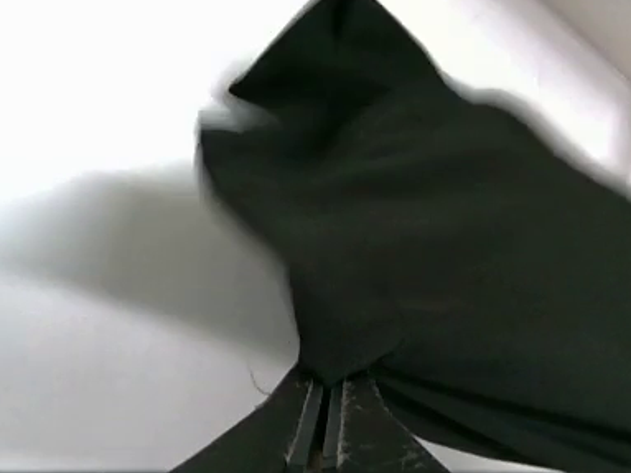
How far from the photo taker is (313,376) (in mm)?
123

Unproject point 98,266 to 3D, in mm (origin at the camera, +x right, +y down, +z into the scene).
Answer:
(-140, 20, 427)

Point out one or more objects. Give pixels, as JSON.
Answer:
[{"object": "fabric", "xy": [500, 289]}]

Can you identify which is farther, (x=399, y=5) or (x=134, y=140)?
(x=399, y=5)

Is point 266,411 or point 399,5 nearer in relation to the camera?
point 266,411

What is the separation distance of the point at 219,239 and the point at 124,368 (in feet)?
0.360

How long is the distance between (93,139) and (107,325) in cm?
12.0

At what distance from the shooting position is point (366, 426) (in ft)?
0.310

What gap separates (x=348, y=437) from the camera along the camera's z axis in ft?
0.294

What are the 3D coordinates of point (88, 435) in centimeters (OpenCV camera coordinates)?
(-14.9, 13.1, 42.4)

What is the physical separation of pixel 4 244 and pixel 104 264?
6.0 centimetres

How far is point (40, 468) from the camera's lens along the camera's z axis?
0.409 m

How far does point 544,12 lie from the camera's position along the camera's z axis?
0.639 meters

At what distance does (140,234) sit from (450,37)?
322mm

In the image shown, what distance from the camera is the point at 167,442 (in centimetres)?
45.1

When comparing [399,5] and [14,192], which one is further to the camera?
[399,5]

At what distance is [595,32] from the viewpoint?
0.667 meters

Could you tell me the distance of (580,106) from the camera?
0.671m
